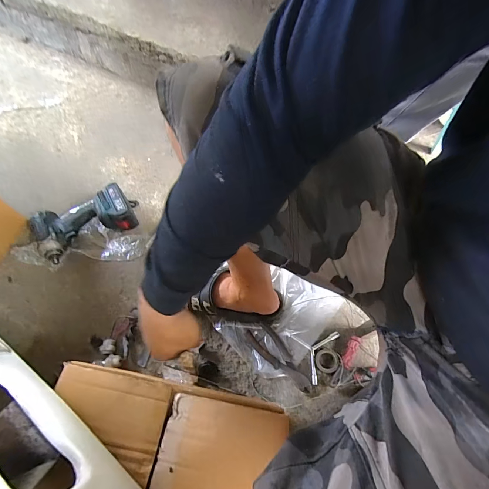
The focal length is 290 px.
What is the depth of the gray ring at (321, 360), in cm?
61.6
